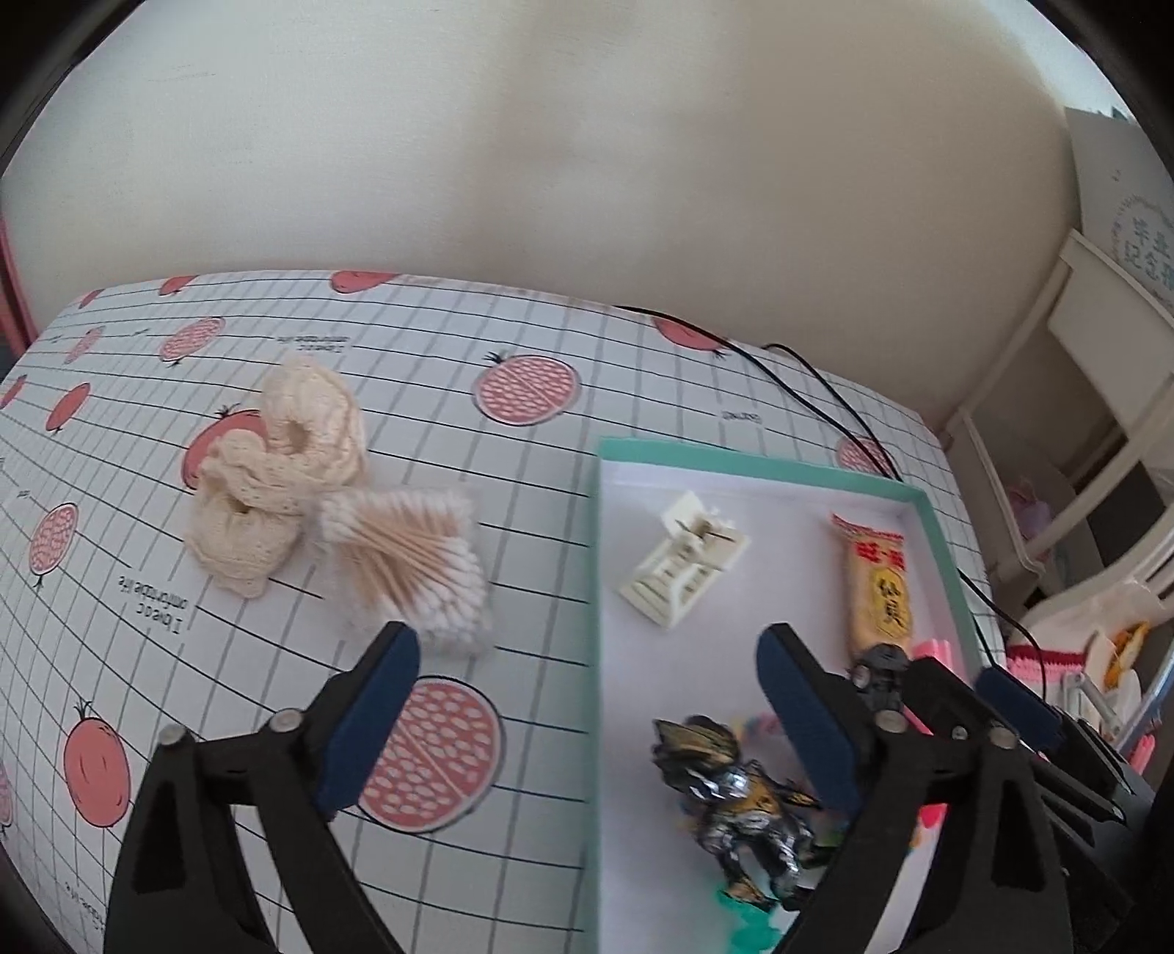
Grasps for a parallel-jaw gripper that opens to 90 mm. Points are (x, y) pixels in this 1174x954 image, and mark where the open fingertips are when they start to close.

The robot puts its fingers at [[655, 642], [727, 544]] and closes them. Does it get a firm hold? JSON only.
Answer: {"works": true}

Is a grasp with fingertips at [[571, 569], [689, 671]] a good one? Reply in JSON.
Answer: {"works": false, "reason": "misses"}

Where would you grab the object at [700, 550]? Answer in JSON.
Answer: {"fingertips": [[631, 527], [723, 611]]}

